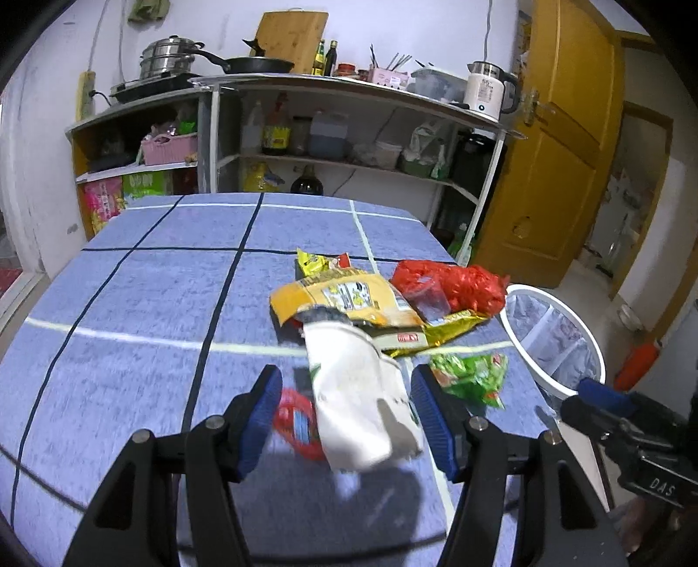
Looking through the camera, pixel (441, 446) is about 7.2 centimeters away.
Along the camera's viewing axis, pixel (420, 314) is 23.7 centimeters out.
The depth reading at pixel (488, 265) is 116.9 centimeters.
